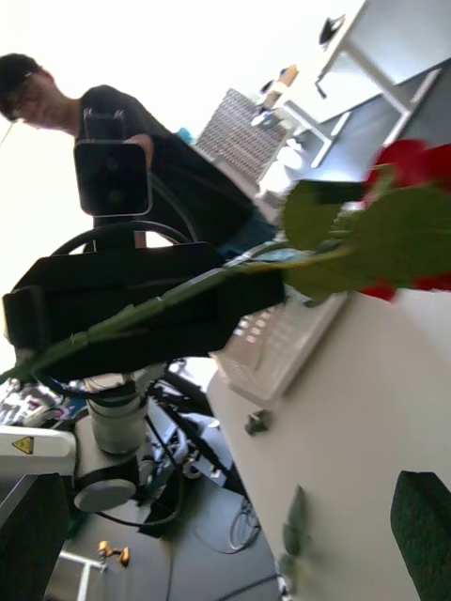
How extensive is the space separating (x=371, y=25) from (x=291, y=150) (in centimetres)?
201.3

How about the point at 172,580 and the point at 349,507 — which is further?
the point at 172,580

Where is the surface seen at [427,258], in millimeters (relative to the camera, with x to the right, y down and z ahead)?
(95, -20, 168)

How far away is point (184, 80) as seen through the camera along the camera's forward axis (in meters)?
4.04

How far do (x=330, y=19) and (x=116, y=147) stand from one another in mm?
2792

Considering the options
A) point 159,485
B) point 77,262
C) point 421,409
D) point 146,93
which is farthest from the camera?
point 146,93

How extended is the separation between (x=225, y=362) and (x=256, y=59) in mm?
3523

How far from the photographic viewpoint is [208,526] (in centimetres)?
207.4

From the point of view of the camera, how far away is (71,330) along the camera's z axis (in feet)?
0.61

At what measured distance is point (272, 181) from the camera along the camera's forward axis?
4495 millimetres

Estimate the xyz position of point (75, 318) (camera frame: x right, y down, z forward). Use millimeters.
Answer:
(-74, 9, 188)

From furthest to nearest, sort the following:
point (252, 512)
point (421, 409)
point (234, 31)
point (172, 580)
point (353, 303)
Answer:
point (234, 31) > point (172, 580) > point (252, 512) > point (353, 303) > point (421, 409)

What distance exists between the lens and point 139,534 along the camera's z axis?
2.73 metres

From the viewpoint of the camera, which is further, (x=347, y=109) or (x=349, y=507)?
(x=347, y=109)

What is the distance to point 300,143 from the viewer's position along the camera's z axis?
14.024 feet

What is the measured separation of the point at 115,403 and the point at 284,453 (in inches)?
15.66

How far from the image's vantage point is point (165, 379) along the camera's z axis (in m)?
1.25

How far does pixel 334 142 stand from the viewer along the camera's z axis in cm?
339.3

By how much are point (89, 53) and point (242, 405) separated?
169.05 inches

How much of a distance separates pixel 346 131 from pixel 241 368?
10.181 feet

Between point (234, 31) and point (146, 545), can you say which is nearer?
point (146, 545)

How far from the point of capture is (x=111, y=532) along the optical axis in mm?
3146

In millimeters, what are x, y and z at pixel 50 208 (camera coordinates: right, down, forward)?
(-1927, -1052, 4150)
